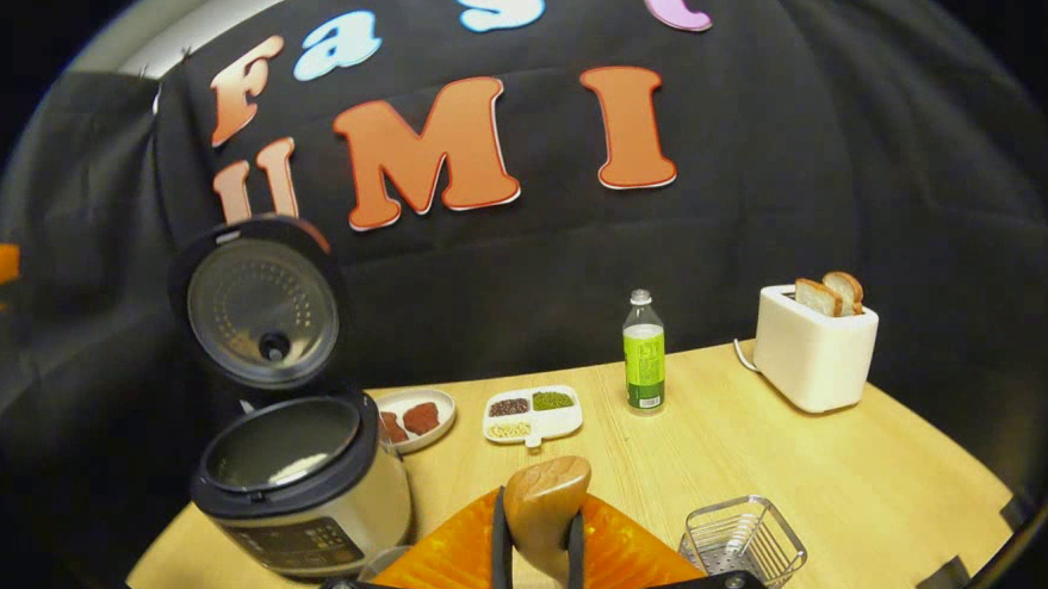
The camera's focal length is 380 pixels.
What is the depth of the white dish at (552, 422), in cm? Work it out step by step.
True span: about 16.2 cm
Edge pixels: (482, 425), (581, 409)
Span in the image = sqrt((581 - 482)^2 + (425 - 409)^2) = 100 px
Distance from the camera = focal length * true span / span in the image = 380 * 16.2 / 100 = 61.6 cm
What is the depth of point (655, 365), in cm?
53.7
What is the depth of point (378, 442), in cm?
34.3
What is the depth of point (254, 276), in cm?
34.6
